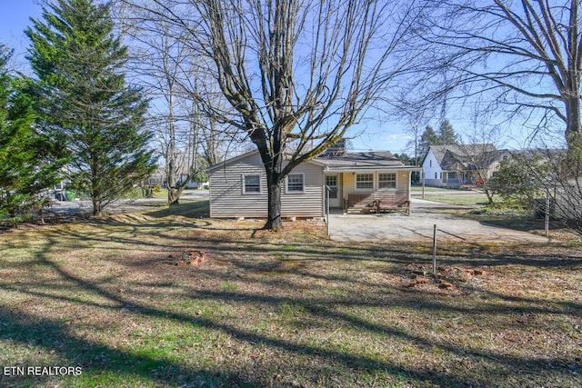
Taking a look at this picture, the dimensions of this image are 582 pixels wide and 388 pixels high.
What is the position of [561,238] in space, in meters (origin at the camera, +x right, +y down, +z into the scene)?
(7.56, 1.25, 7.79)

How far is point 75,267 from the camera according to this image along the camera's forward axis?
5.40 m

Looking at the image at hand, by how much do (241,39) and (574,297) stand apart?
8.40 metres

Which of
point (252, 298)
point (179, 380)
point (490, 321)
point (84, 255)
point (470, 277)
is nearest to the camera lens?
point (179, 380)

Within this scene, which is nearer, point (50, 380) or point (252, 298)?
point (50, 380)

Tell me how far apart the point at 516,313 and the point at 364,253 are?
10.4ft

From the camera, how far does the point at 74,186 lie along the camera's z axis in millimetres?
11141

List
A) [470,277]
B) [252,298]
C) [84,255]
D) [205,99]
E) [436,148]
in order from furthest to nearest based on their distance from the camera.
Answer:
[436,148], [205,99], [84,255], [470,277], [252,298]

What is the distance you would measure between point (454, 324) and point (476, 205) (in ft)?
55.1

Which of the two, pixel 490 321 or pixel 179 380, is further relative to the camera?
pixel 490 321

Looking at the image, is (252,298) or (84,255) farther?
(84,255)

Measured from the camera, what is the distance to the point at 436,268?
5.12 m

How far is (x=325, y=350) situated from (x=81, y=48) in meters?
12.1

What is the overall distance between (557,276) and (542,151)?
2.26 metres

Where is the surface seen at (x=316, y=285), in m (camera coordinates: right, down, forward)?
(0.41, 1.44, 4.38)

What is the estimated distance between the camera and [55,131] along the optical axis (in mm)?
10172

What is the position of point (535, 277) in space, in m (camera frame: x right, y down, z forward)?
(4.10, 1.40, 4.68)

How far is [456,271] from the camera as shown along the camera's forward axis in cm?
495

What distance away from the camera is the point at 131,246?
7.18 meters

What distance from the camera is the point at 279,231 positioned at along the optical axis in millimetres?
9102

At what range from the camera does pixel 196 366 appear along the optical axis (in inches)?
95.0

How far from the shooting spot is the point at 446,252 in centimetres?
643

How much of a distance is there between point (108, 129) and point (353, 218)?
10.6 meters
